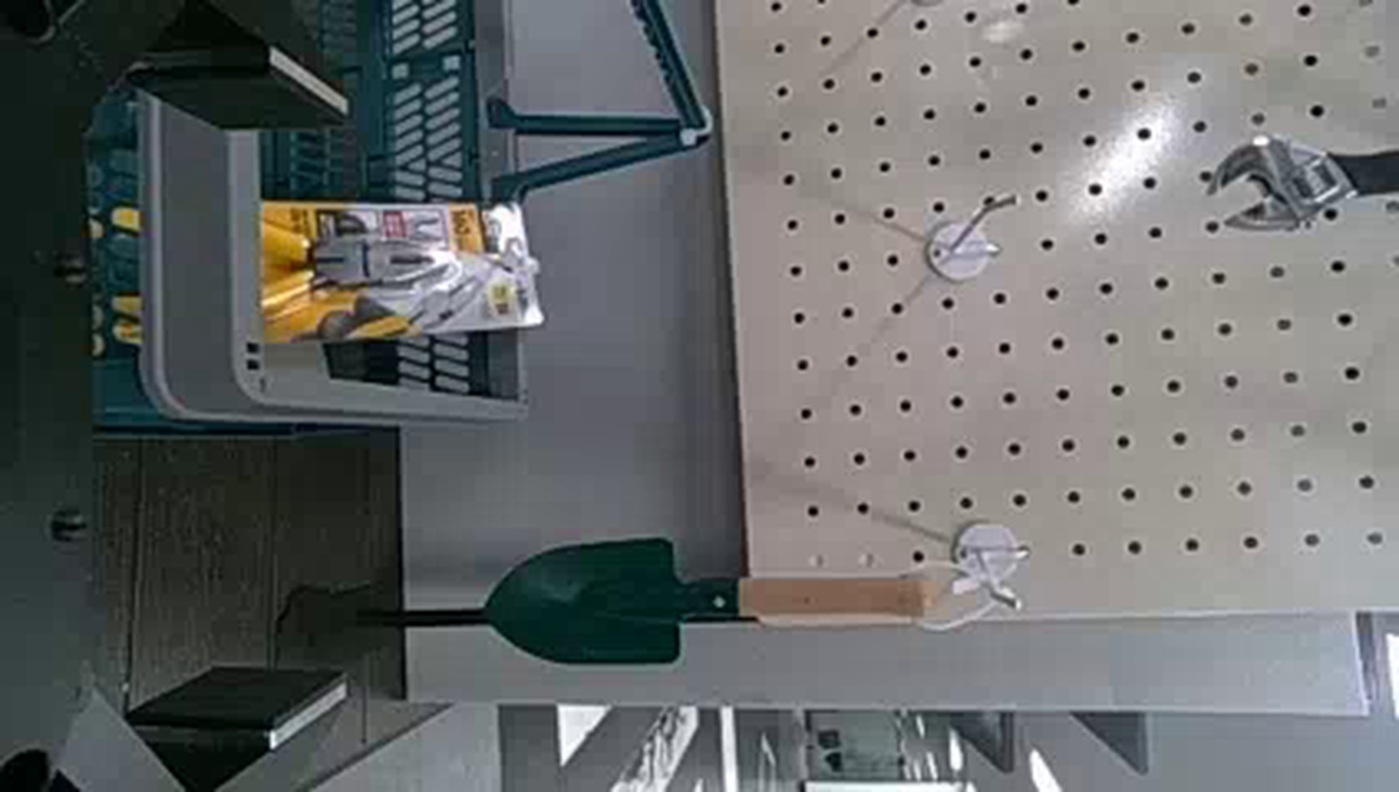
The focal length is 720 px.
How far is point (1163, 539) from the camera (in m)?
0.39
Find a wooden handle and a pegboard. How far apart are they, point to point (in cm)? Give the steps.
Wooden handle: pixel (770, 598), depth ≈ 33.5 cm
Pegboard: pixel (1123, 397), depth ≈ 39.4 cm
Offset across the image ≈ 22.3 cm
Depth offset = 39.4 − 33.5 = 5.9 cm
Total distance = √(offset across the image² + depth offset²) = √(22.3² + 5.9²) = 23.1 cm
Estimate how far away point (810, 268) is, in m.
0.43
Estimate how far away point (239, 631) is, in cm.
37.8
